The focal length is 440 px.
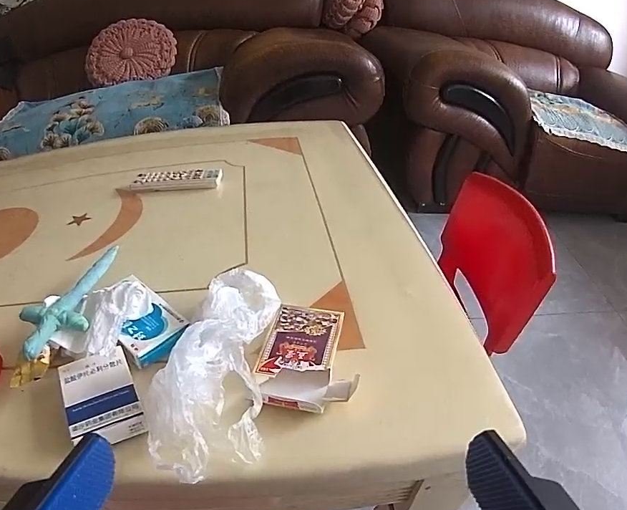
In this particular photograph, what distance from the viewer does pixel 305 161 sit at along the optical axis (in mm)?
738

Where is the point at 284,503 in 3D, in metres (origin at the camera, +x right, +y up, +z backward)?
(-0.021, -0.189, -0.297)

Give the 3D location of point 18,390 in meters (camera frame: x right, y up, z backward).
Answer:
(-0.268, -0.115, -0.320)

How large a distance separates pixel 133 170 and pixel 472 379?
635 millimetres

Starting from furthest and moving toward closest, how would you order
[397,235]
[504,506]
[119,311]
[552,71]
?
1. [552,71]
2. [397,235]
3. [119,311]
4. [504,506]

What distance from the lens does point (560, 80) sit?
1.764 m

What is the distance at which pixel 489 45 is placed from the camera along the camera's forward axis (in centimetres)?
173.2

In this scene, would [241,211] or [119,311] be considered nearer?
[119,311]

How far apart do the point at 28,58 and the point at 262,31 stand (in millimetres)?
1050

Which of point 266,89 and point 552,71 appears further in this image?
point 552,71

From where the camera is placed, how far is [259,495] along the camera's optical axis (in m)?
0.282

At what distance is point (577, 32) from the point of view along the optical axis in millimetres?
1753

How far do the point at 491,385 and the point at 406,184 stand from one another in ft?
3.985

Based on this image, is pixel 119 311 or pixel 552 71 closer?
pixel 119 311

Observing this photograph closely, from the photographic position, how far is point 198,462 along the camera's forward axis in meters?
0.263

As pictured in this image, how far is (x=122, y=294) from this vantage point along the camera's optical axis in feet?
1.112

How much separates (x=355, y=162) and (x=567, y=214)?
4.456ft

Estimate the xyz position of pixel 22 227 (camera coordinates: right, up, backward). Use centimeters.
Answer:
(-44.1, 5.6, -56.7)

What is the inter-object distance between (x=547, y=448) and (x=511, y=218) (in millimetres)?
522

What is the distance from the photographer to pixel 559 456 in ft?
2.450

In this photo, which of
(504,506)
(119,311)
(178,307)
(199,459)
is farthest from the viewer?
(178,307)

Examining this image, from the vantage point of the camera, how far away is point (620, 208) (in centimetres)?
156.2

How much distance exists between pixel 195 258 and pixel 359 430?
28.1 centimetres
